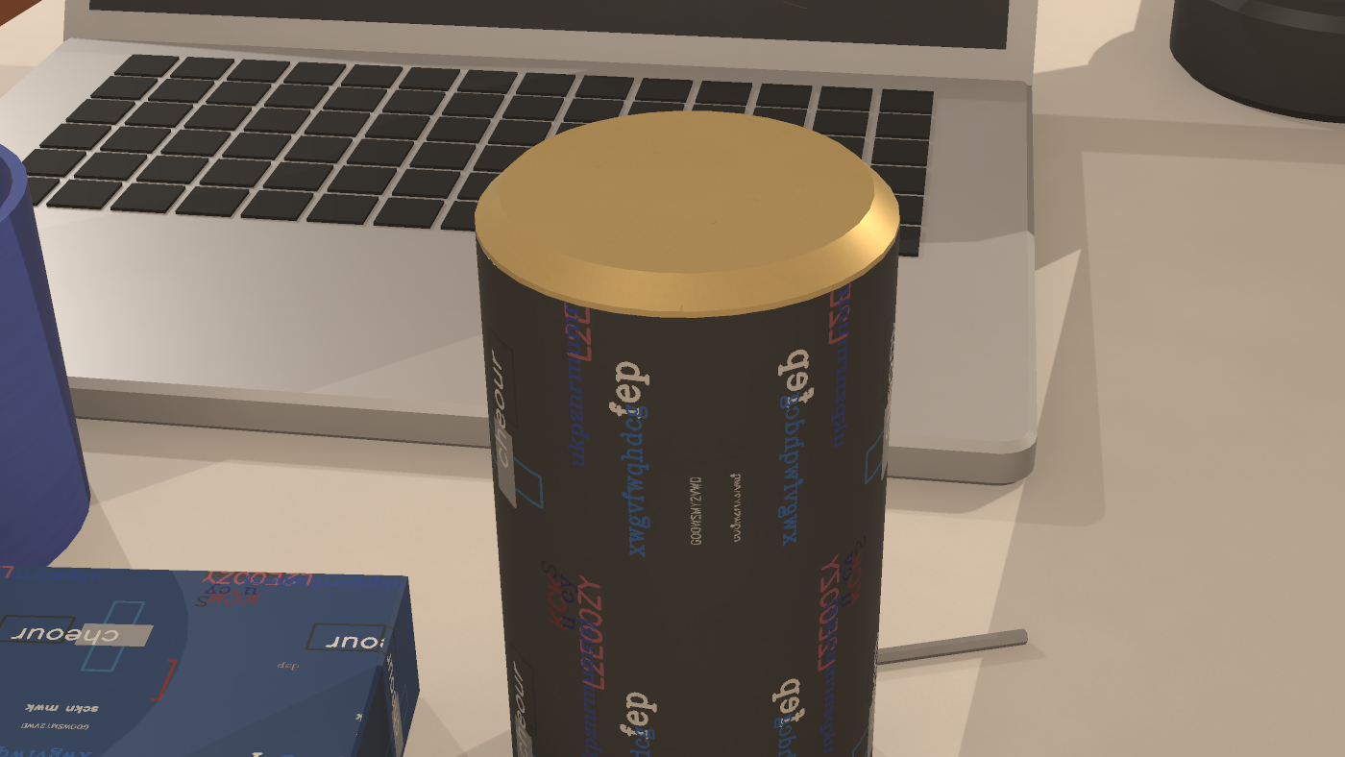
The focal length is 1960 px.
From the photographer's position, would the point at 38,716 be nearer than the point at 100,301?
Yes

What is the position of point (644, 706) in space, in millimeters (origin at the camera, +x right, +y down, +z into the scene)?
(-5, 53, 315)

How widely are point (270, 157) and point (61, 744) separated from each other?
0.904ft

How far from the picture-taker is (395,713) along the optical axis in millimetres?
362

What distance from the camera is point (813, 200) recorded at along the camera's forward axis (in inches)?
11.72

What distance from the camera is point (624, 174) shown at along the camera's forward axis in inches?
12.06

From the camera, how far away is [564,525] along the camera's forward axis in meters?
0.303

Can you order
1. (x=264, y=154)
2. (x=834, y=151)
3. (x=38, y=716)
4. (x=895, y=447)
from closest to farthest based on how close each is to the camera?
(x=834, y=151), (x=38, y=716), (x=895, y=447), (x=264, y=154)

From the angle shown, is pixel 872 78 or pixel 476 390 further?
pixel 872 78

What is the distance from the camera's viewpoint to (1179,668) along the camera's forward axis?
0.391 meters

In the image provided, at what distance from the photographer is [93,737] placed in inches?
13.12

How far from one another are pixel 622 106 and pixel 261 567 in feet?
0.763

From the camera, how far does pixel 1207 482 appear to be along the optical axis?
44.7 centimetres

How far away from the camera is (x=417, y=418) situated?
0.459m

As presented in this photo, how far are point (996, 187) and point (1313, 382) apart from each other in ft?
0.365

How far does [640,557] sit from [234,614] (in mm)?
99

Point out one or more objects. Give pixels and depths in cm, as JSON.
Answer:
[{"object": "can", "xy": [689, 435], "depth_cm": 28.7}]

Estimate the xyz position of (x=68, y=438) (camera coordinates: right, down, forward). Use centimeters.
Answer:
(-13.2, 1.3, 42.9)
